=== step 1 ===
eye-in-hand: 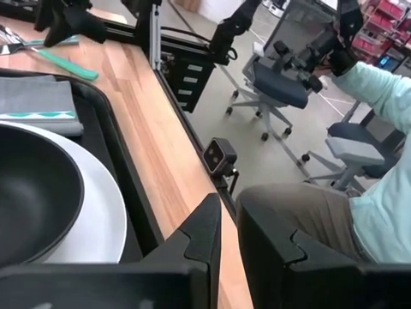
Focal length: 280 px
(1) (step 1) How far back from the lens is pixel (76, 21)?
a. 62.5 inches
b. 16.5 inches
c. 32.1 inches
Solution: b
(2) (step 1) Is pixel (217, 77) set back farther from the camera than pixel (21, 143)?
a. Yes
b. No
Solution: a
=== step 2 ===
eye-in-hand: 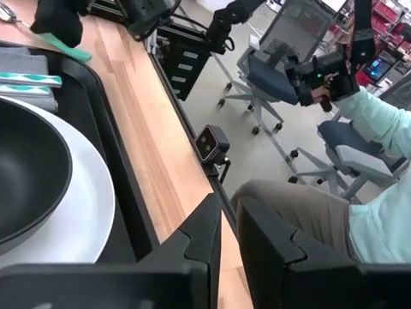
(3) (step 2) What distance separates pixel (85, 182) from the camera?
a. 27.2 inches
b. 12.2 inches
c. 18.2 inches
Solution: b
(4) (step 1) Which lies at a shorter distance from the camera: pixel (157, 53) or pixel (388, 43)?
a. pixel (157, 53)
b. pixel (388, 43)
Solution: a
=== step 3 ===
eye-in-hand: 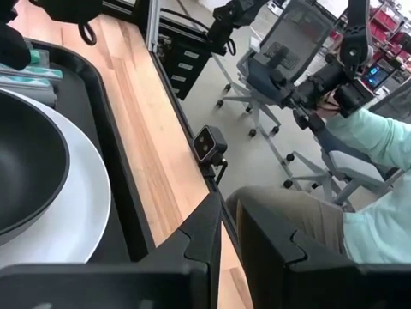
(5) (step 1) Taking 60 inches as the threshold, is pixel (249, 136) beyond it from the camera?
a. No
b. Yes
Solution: b
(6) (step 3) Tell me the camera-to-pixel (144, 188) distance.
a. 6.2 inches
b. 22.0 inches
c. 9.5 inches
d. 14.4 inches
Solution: d
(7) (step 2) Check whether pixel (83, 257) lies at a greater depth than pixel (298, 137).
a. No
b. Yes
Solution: a
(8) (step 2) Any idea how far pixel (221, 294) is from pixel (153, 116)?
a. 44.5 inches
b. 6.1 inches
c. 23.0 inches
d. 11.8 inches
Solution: d
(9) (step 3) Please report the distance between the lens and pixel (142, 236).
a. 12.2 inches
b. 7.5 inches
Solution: a
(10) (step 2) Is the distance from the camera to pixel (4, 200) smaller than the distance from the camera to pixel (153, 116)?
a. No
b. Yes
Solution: b
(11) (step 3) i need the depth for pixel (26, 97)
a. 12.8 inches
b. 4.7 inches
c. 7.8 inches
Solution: a
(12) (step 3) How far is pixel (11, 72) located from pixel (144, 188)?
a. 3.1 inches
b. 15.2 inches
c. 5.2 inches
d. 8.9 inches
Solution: d
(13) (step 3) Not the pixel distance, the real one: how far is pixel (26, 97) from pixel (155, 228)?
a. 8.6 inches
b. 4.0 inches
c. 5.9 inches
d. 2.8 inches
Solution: a
